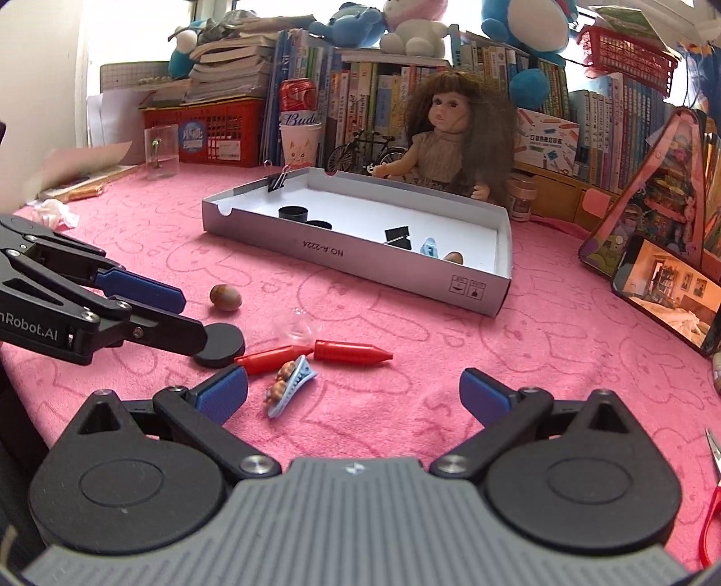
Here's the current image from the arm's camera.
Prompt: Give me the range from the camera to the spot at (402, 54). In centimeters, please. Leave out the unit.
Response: 53

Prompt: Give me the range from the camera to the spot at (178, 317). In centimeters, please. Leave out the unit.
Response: 15

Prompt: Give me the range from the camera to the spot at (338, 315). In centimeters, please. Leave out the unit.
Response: 24

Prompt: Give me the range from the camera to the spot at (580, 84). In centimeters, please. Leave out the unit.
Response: 48

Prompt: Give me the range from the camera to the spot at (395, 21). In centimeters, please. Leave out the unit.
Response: 55

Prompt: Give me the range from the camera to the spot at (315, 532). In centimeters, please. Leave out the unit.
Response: 4

